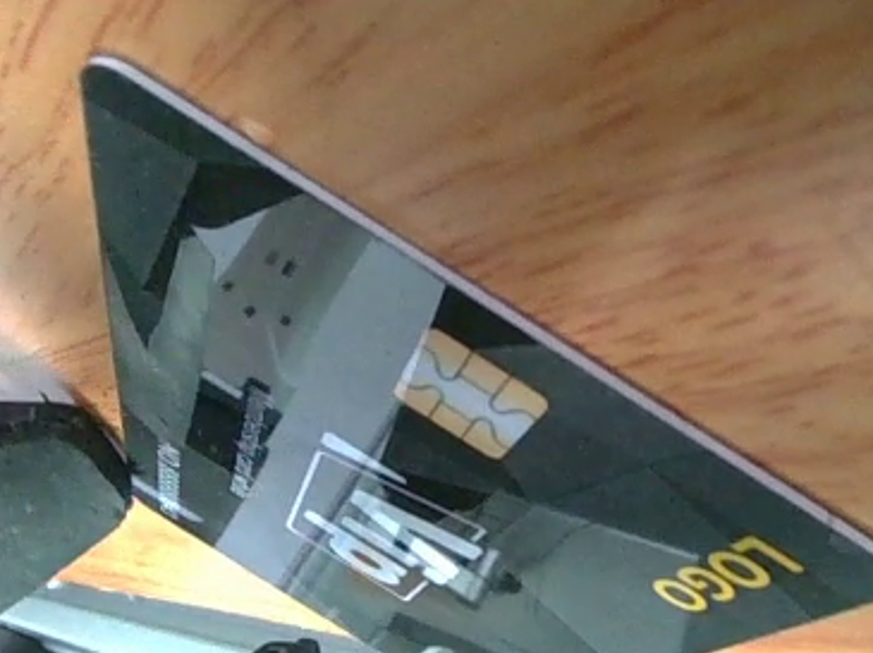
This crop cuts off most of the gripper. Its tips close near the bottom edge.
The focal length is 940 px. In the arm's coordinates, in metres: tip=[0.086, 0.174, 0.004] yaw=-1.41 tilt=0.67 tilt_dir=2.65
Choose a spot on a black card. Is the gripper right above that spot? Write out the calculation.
Black card: pixel (426, 434)
Spot straight below the gripper: (568, 639)
Gap right in the picture: about -0.010 m
Gap up in the picture: about 0.041 m
Picture right, in the arm's axes = (cos(yaw), sin(yaw)) = (cos(-1.41), sin(-1.41)) = (0.160, -0.987)
Picture up, in the arm's axes = (-sin(yaw), cos(yaw)) = (0.987, 0.160)
Move = gap right * picture right + gap up * picture up = -0.010 * (0.160, -0.987) + 0.041 * (0.987, 0.160) = (0.039, 0.016) m
New position = tip + move = (0.086, 0.174) + (0.039, 0.016) = (0.125, 0.190) m
Length of the move = sqrt(0.039^2 + 0.016^2) = 0.042 m
Lined up (within 0.02 m)? 0.042 >= 0.02, so no
